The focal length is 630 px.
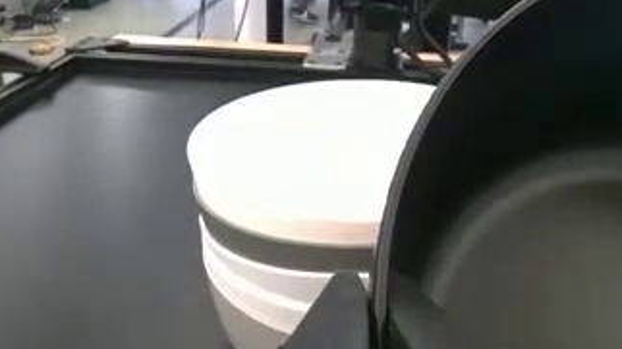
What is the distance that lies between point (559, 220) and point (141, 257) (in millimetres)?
311

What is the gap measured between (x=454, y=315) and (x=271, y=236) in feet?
0.342

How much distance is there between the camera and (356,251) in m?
0.228

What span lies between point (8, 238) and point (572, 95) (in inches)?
15.43

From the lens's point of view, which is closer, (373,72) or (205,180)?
(205,180)

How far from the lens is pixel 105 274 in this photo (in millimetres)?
392

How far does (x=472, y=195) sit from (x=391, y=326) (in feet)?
0.248

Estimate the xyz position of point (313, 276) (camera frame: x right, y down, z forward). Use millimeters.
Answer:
(1, 39, 239)

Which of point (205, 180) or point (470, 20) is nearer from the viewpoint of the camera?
point (205, 180)

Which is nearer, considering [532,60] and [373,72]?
[532,60]

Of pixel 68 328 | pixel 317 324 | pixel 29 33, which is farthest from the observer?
pixel 29 33

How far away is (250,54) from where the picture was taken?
0.795 m

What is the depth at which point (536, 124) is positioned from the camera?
0.493 feet

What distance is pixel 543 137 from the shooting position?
0.154 meters

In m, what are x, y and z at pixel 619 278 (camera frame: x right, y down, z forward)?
(0.077, 0.026, 0.154)

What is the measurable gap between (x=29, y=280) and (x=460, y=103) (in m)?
0.337

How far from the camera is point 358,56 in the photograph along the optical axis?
731 mm

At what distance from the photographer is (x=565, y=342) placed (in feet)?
0.482

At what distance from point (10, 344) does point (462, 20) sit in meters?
0.922

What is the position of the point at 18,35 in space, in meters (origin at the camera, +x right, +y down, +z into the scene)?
(-1.868, -0.886, 4.009)

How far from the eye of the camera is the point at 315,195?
24.0 cm

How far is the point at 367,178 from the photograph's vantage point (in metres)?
0.254

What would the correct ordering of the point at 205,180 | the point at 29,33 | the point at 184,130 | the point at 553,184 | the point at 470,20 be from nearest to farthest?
the point at 553,184
the point at 205,180
the point at 184,130
the point at 470,20
the point at 29,33
